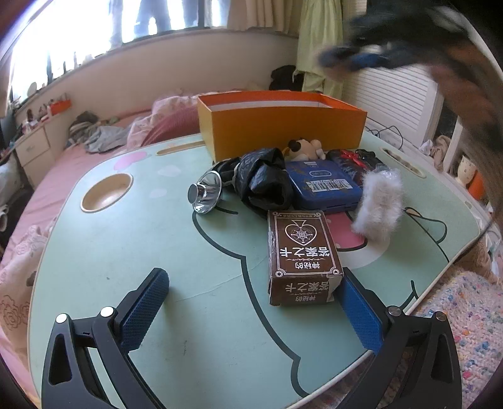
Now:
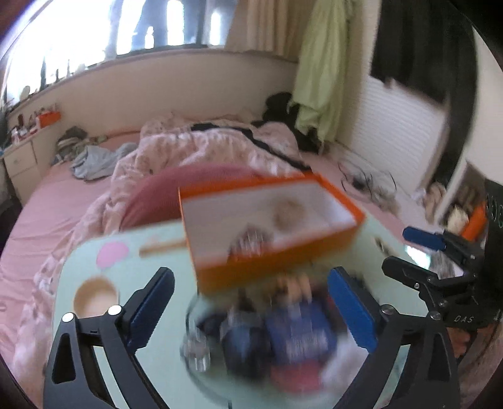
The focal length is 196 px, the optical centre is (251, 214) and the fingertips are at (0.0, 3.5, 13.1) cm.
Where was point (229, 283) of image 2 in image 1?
[243, 147]
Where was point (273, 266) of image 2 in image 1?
[284, 136]
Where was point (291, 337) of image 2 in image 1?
[312, 180]
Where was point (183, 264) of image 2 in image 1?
[200, 153]
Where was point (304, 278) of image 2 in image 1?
[316, 142]
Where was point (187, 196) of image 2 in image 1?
[206, 102]
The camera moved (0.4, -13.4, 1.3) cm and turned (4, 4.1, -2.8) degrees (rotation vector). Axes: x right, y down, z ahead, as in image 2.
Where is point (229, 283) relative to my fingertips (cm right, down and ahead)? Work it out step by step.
Match in image 1: (243, 147)
Lens distortion: small
Without the rotation = (243, 147) rotated by (-4, -4.1, 2.8) degrees = (232, 161)
Disparity in y = 161 - 283 = -122 px
Pixels from centre = 161 - 214 = -53 px
Depth = (focal length * move down - pixels from centre * move ahead) / disparity = (196 * (-13.4) - (-53) * 1.3) / (-122) = (-2626.4 - (-68.9)) / (-122) = -2557.5 / (-122) = 21.0 cm
Right of the camera: about -2.5 cm
Down from the camera: about 7.7 cm
Offset = (right, down, depth) - fingertips = (-2.5, 7.7, 21.0) - (0.0, 3.5, 13.1) = (-2.5, 4.2, 7.9) cm
Between the fingers? no
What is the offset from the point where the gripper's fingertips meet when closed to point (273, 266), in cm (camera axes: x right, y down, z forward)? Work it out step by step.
Match in image 1: (284, 136)
Lens distortion: small
Without the rotation = (284, 136) rotated by (-4, -4.1, 2.8) degrees = (272, 153)
Disparity in y = 153 - 266 = -113 px
Pixels from centre = 153 - 214 = -61 px
Depth = (focal length * move down - pixels from centre * move ahead) / disparity = (196 * (-13.4) - (-61) * 1.3) / (-113) = (-2626.4 - (-79.3)) / (-113) = -2547.1 / (-113) = 22.5 cm
Right of the camera = (x - centre x) * depth / focal length = (273 - 251) * 22.5 / 196 = 2.5 cm
Down from the camera = (y - centre y) * depth / focal length = (266 - 214) * 22.5 / 196 = 6.0 cm
Offset = (right, down, depth) - fingertips = (2.5, 6.0, 22.5) - (0.0, 3.5, 13.1) = (2.5, 2.5, 9.4) cm
Between the fingers? no
